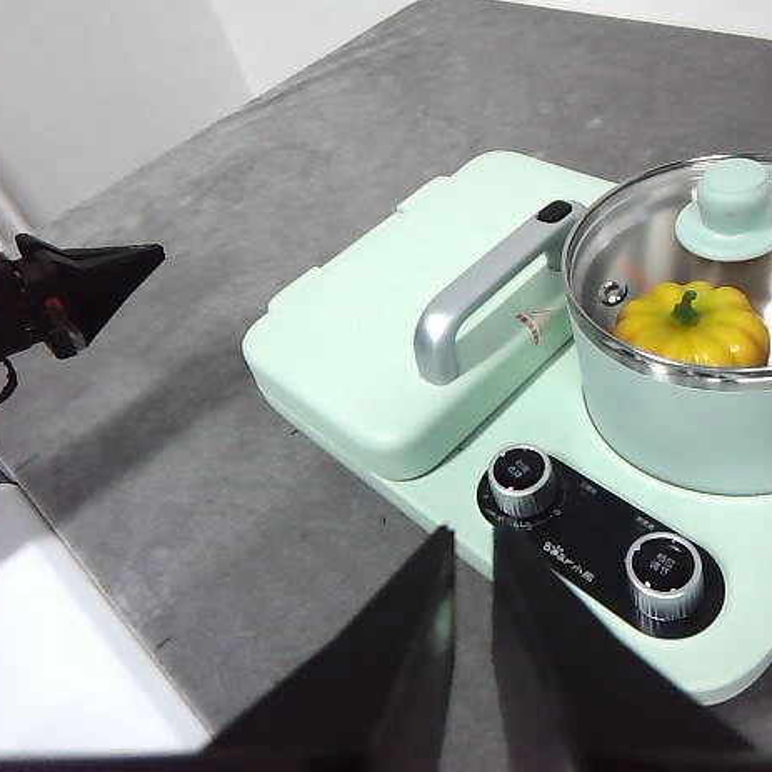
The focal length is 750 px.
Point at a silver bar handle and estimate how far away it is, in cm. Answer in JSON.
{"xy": [544, 230], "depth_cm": 42.4}
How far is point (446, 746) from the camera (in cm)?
36.7
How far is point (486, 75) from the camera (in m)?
0.846
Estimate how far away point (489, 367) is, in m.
0.418
